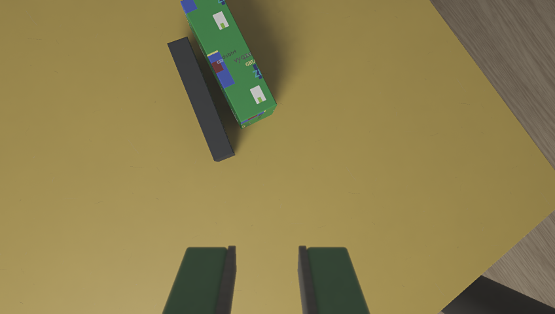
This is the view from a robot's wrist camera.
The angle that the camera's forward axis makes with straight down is 6°.
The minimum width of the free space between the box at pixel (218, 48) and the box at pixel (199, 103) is 0.008 meters.
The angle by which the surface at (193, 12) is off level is 0°.
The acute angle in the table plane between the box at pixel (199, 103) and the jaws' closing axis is 68°.
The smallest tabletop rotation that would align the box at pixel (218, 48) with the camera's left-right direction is 63°.
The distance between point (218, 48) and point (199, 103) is 0.051 meters.
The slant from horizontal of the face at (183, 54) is 0°.
